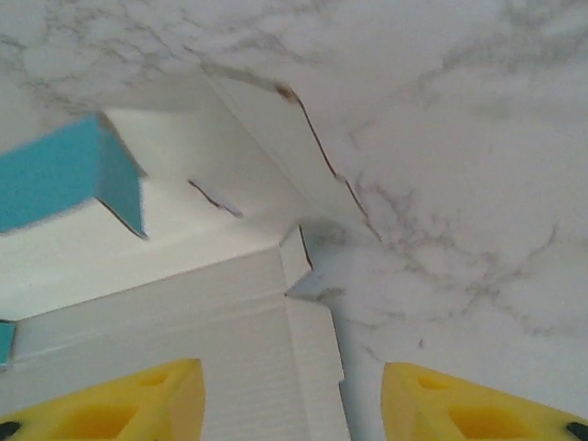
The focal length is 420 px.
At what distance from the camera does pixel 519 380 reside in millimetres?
178

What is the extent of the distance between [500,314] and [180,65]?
0.795ft

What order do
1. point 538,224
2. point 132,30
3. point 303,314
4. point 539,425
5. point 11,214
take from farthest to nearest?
point 132,30 > point 303,314 > point 538,224 > point 11,214 > point 539,425

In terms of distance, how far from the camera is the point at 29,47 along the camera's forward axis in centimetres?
34.0

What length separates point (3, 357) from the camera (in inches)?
10.39

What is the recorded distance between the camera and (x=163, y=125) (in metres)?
0.122

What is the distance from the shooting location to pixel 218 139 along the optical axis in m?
0.133

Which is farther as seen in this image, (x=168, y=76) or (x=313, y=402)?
(x=168, y=76)

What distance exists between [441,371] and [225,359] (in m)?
0.108

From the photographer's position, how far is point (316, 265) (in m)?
0.218

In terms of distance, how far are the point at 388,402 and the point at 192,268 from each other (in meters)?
0.168

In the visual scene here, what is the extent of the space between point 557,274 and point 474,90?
3.85 inches

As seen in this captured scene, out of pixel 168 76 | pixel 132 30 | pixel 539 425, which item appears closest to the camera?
pixel 539 425

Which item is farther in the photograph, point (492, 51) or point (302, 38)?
point (302, 38)

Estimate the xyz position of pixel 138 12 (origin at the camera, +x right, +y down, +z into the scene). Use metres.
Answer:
(-0.115, -0.154, 0.308)

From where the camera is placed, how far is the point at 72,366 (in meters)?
0.253

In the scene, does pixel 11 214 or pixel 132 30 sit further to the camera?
pixel 132 30

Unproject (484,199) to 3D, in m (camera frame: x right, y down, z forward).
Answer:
(0.090, -0.010, 0.199)

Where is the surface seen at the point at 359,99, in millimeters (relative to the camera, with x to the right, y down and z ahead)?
(36, -67, 232)

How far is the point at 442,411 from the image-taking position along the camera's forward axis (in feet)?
0.222

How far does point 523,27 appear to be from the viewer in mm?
212

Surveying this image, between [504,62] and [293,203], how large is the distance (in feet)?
0.430

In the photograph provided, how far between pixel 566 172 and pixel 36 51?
0.380m
